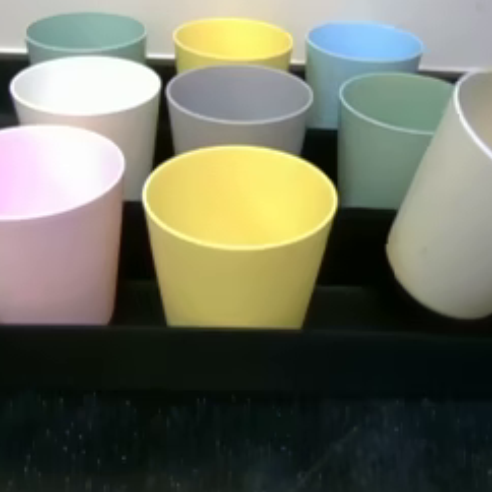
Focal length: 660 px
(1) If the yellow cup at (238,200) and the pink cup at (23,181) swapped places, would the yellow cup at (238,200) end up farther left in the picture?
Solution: yes
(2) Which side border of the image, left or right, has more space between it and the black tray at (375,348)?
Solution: left
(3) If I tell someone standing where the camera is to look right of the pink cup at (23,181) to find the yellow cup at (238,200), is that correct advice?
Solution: yes
